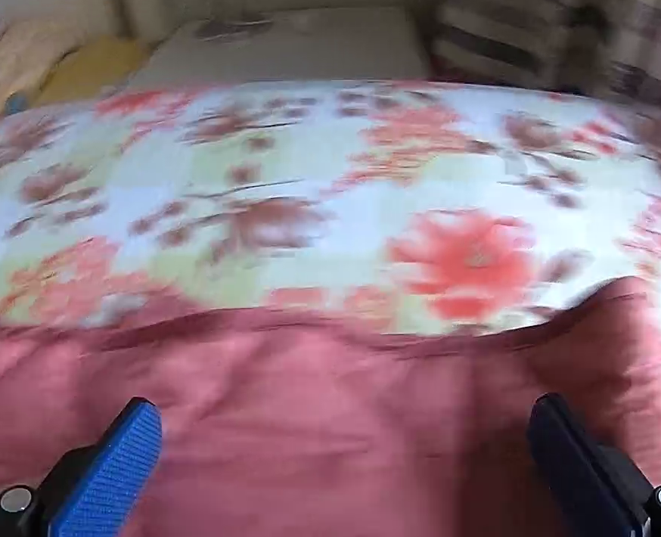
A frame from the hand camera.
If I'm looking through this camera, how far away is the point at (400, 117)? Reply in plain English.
In this image, the depth of the point at (400, 117) is roughly 29.5 centimeters.
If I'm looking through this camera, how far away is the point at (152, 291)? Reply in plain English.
In this image, the depth of the point at (152, 291) is roughly 21.1 centimeters.
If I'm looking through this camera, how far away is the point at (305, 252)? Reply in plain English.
In this image, the depth of the point at (305, 252) is roughly 22.1 centimeters.
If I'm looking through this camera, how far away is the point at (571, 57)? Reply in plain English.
In this image, the depth of the point at (571, 57) is roughly 48.9 centimeters.
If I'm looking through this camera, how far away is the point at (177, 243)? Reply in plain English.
In this image, the depth of the point at (177, 243) is roughly 23.1 centimeters.
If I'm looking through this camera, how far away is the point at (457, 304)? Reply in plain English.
In this image, the depth of the point at (457, 304) is roughly 19.7 centimeters.
